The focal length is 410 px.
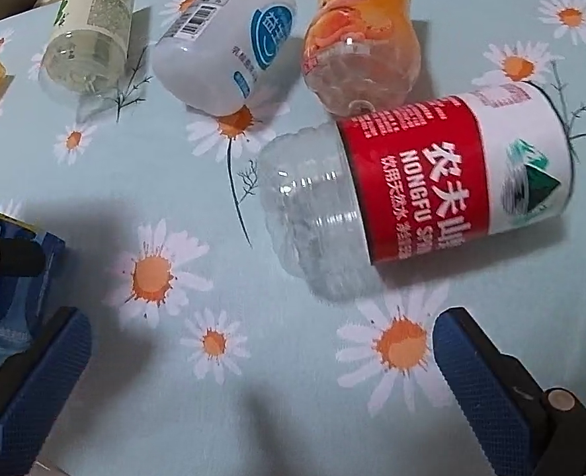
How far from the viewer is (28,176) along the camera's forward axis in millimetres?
264

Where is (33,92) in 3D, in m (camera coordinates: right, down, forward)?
(-0.235, -0.129, 0.297)

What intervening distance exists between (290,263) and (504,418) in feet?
0.448

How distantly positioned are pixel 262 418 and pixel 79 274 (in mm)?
140

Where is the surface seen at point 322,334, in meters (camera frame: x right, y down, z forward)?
(0.014, 0.045, 0.186)

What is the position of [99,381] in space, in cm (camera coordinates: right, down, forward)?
(-10.6, 8.4, 20.1)

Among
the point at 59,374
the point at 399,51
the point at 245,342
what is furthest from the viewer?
the point at 245,342

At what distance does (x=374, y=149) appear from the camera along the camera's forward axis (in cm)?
14.1

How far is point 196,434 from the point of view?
182 mm

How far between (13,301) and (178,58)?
0.517 ft

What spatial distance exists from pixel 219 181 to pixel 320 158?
89mm

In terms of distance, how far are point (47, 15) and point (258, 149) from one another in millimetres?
338

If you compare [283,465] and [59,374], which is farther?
[283,465]

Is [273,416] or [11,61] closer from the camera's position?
[273,416]

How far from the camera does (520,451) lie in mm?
67

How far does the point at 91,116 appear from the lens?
0.265 metres

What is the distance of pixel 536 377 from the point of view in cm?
15.6

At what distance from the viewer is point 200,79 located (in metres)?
0.196

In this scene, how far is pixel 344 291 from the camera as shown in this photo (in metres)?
0.190

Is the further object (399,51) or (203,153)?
(203,153)

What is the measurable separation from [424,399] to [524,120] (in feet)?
0.405

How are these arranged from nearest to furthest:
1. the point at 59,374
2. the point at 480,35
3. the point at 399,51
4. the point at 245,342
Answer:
the point at 59,374 → the point at 399,51 → the point at 245,342 → the point at 480,35

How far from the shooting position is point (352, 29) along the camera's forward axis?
0.162 metres
